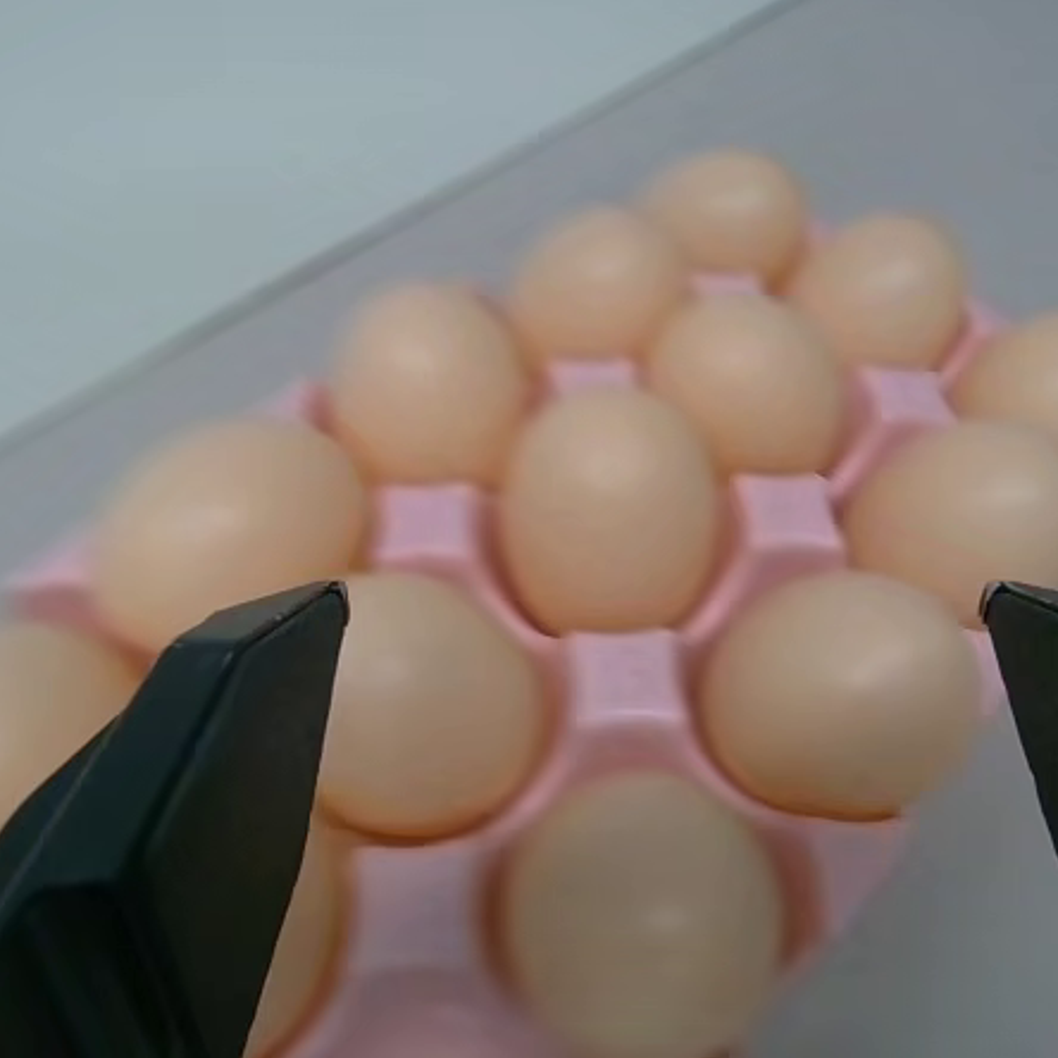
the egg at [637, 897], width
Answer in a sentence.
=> The span of the egg at [637, 897] from edge to edge is 3.7 cm.
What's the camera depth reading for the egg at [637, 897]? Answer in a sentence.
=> The depth of the egg at [637, 897] is 11.7 cm.
